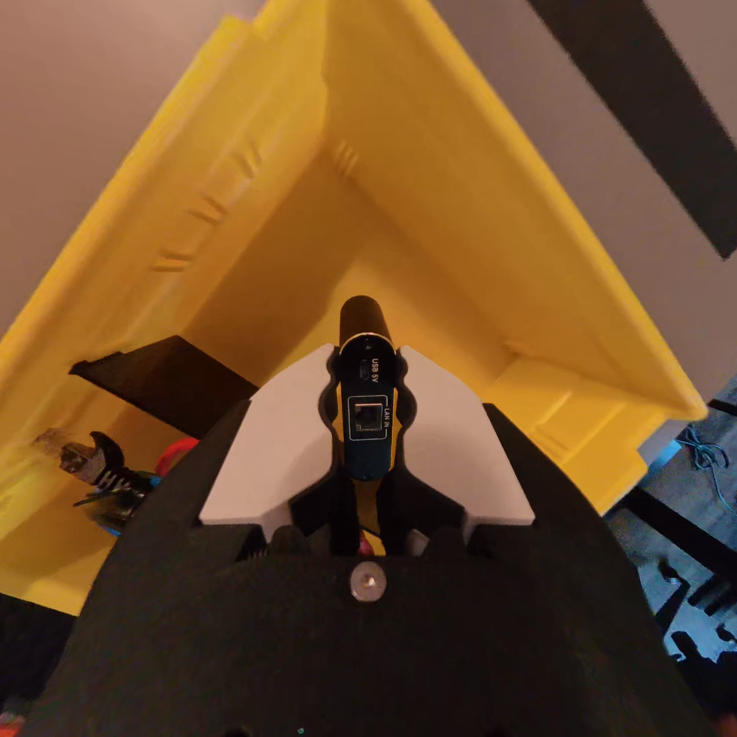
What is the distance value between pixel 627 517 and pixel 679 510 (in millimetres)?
292

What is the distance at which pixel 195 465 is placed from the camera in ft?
0.241

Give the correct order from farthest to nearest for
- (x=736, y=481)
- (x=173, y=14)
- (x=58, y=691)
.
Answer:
(x=736, y=481) > (x=173, y=14) > (x=58, y=691)

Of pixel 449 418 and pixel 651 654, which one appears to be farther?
pixel 449 418

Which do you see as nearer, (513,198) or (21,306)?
(513,198)

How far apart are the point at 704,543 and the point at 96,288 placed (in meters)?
1.590

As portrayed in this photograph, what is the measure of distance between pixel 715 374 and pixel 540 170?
31.2 centimetres

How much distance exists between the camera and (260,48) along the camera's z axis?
0.079m

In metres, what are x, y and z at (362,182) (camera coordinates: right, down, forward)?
(-0.003, -0.103, 0.171)

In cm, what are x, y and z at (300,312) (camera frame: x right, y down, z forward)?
(-4.2, -3.4, 19.0)

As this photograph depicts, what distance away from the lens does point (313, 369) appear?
10.9 cm

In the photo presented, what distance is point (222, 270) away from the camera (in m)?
0.168

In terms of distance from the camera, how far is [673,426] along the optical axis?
0.912 ft

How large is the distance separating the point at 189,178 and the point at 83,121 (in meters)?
0.120

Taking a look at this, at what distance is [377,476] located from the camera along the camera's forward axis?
144mm

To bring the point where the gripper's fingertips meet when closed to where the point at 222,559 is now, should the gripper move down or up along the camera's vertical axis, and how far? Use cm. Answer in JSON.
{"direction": "down", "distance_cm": 4.3}

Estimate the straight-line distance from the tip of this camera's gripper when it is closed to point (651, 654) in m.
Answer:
0.119

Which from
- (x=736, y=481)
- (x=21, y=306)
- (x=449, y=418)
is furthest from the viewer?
(x=736, y=481)

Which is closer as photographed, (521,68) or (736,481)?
(521,68)

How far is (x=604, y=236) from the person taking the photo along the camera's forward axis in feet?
0.696

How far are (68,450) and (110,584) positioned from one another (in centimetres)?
9.7

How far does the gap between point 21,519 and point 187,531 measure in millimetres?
187

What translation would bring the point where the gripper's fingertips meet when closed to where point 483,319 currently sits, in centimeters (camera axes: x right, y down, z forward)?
(7.9, -2.6, 6.8)

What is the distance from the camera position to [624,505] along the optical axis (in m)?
1.232

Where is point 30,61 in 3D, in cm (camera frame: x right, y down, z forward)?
(-15.1, -13.7, 13.9)

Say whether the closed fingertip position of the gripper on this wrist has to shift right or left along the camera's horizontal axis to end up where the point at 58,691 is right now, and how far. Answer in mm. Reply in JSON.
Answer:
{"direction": "left", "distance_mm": 42}

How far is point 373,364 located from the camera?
0.122 m
